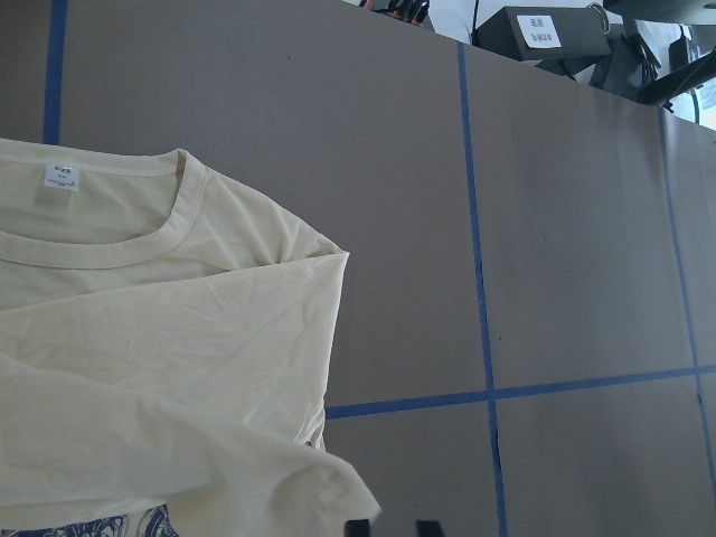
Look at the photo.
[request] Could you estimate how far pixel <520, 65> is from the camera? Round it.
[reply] about 66 cm
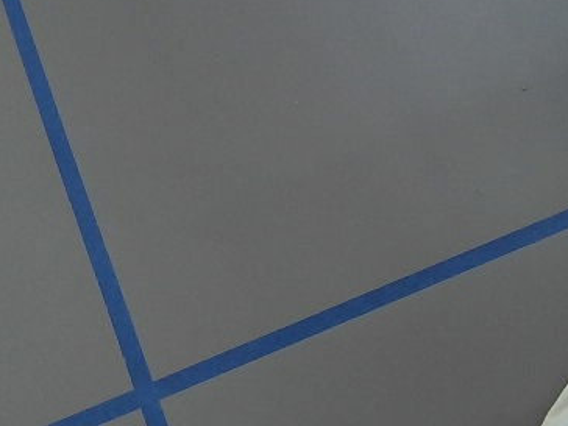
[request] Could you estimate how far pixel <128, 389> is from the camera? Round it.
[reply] about 38 cm
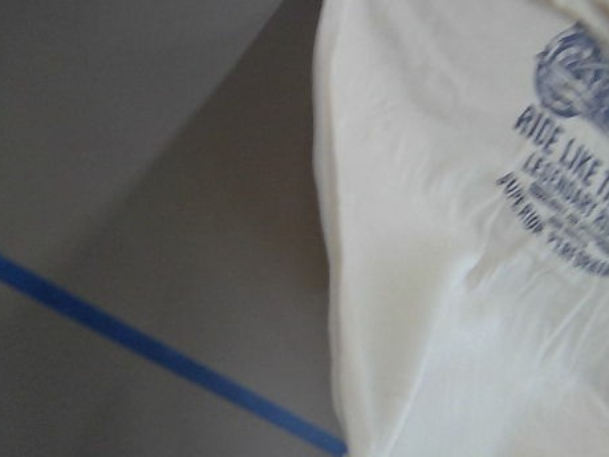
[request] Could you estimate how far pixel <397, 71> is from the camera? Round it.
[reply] about 32 cm
